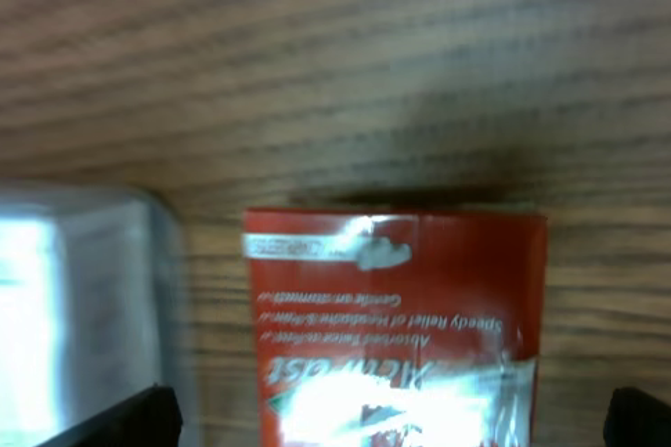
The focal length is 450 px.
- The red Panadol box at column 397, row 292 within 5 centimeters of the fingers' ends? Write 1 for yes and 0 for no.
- 1
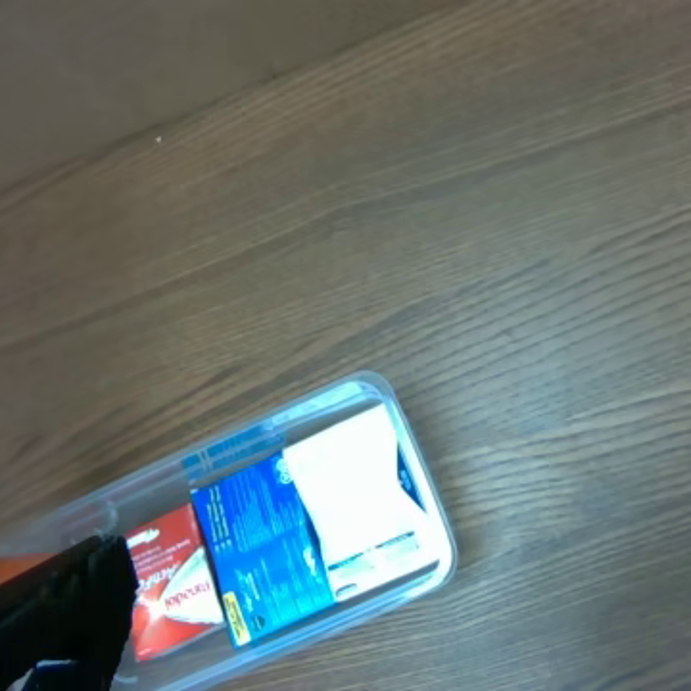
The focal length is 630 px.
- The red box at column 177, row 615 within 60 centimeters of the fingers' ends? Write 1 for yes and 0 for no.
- 1
